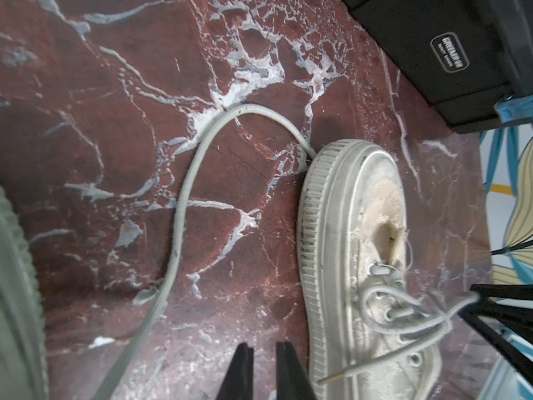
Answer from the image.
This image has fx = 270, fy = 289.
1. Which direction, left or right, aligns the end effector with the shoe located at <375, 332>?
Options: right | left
right
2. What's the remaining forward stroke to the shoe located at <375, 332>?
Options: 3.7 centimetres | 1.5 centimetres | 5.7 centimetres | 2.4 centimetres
5.7 centimetres
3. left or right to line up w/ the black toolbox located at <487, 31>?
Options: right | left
right
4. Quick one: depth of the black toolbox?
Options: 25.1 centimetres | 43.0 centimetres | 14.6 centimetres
25.1 centimetres
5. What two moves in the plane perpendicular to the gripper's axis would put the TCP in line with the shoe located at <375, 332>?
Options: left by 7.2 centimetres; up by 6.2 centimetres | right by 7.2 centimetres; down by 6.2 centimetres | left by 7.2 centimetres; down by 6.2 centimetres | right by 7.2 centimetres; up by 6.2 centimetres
right by 7.2 centimetres; down by 6.2 centimetres
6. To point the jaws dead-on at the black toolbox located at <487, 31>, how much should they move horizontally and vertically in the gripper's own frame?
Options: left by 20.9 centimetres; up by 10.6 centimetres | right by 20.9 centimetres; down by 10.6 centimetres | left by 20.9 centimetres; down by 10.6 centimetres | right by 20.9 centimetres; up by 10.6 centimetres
right by 20.9 centimetres; up by 10.6 centimetres
